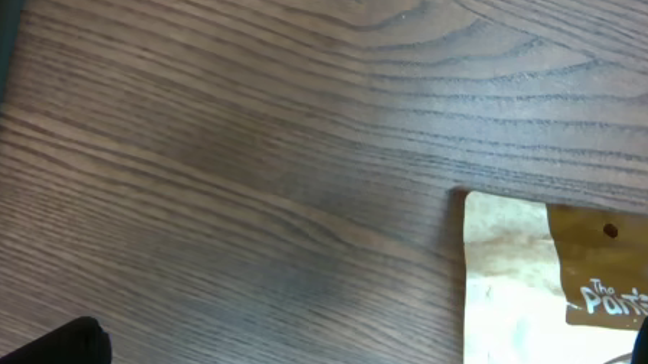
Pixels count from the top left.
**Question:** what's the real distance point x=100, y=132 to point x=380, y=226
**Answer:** approx 16.0 cm

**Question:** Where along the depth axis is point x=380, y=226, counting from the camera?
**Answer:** It's about 25.5 cm away.

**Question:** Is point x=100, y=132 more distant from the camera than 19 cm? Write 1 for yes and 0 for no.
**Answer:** 1

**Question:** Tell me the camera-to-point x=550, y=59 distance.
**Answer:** I'd say 23.7 cm.

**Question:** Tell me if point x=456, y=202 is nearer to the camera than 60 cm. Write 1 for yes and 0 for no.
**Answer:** 1

